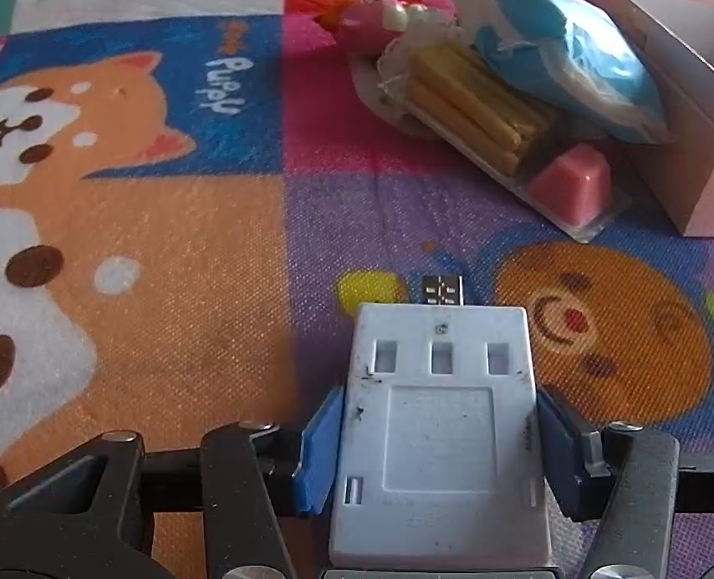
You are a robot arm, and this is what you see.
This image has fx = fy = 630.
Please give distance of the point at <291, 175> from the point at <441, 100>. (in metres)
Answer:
approx. 0.073 metres
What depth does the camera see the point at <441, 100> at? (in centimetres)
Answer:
approx. 26.1 centimetres
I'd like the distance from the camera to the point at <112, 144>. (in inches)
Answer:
approx. 10.3 inches
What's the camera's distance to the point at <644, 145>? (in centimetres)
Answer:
approx. 26.4 centimetres
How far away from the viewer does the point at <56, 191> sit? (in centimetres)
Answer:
approx. 23.6 centimetres
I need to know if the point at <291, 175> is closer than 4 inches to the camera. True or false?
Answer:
false
